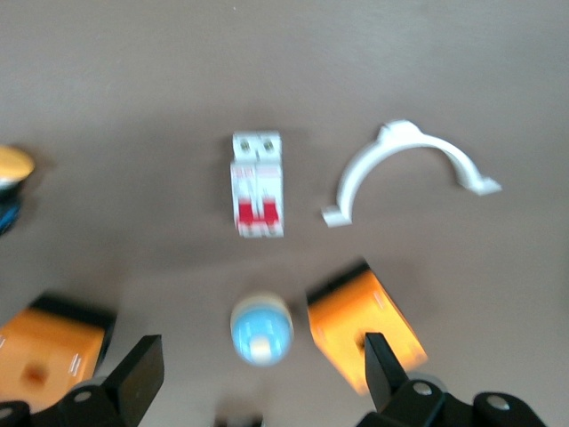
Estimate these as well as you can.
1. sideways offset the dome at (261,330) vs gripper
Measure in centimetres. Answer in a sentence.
With respect to the gripper tips, the lateral displacement of the dome at (261,330) is 1.1 cm left.
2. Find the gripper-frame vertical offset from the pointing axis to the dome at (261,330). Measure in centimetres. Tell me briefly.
It's 6.8 cm down in the gripper's frame.
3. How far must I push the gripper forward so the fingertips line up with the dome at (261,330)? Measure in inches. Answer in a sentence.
The remaining forward travel before the fingers are even with the dome at (261,330) is 6.1 in.
